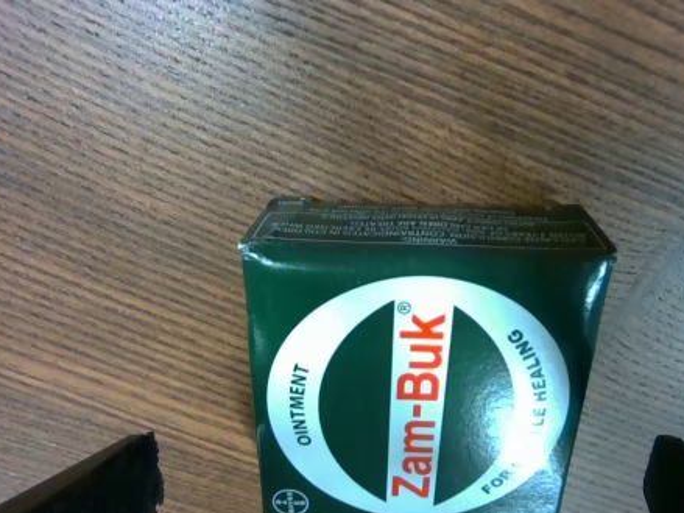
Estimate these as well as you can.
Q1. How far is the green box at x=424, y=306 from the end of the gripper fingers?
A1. approx. 1.2 in

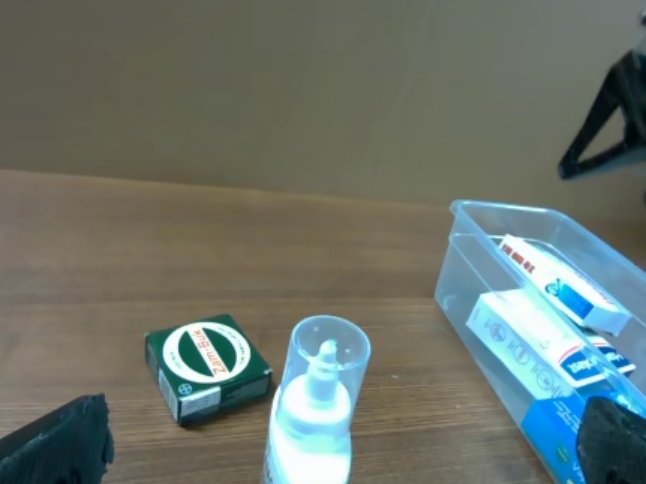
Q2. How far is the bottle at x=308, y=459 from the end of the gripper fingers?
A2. approx. 3.8 in

